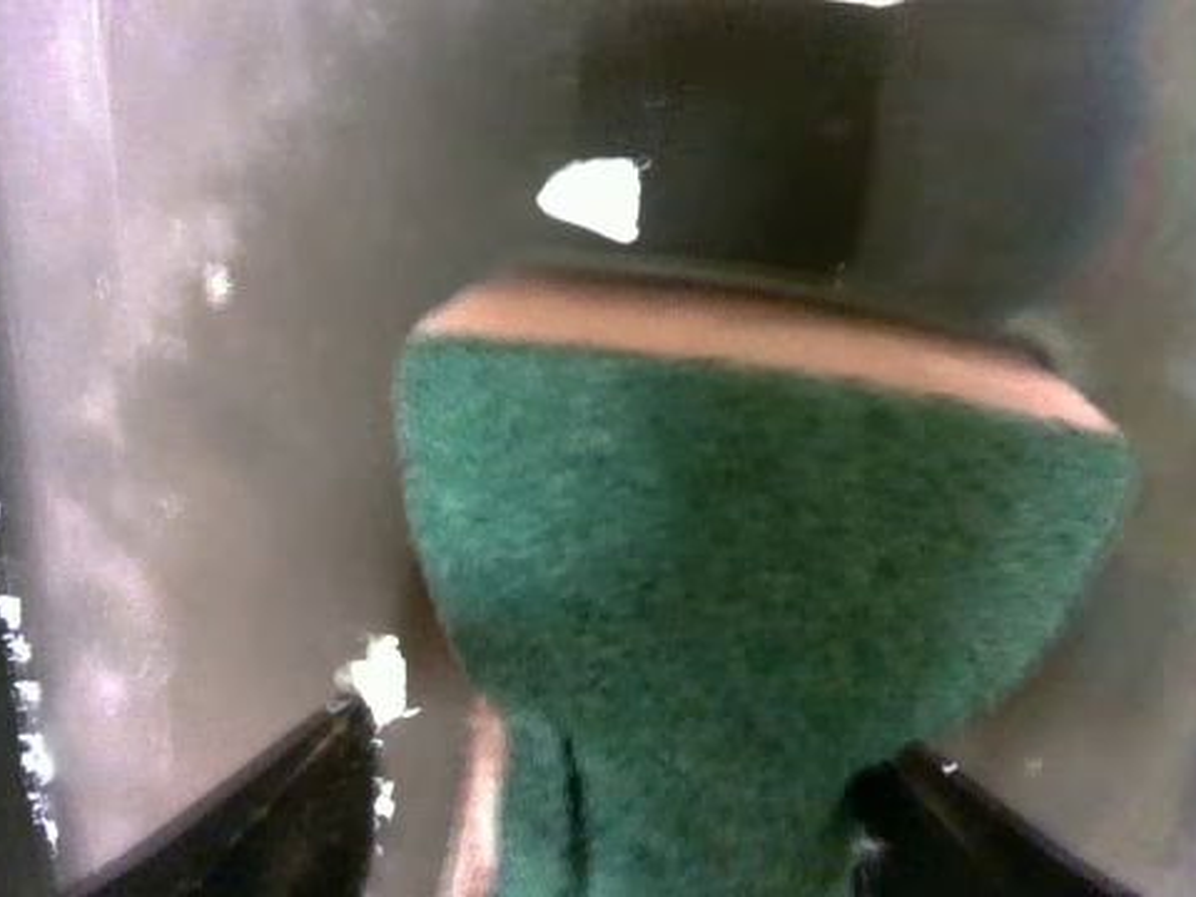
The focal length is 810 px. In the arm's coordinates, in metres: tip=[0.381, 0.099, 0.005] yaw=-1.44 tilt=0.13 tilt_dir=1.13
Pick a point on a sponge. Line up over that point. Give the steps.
Sponge: at (758, 559)
Where the gripper would land: (596, 741)
Error right in the picture ~ 0.015 m
Error up in the picture ~ 0.032 m
Picture right, in the arm's axes = (cos(yaw), sin(yaw)) = (cos(-1.44), sin(-1.44)) = (0.130, -0.991)
Picture up, in the arm's axes = (-sin(yaw), cos(yaw)) = (0.991, 0.130)
Move = error right * picture right + error up * picture up = 0.015 * (0.130, -0.991) + 0.032 * (0.991, 0.130) = (0.034, -0.011) m
Goal = tip + move = (0.381, 0.099) + (0.034, -0.011) = (0.415, 0.088) m
Length of the move = sqrt(0.034**2 + (-0.011)**2) = 0.036 m
Already lined up (within 0.02 m)? 0.036 >= 0.02, so no
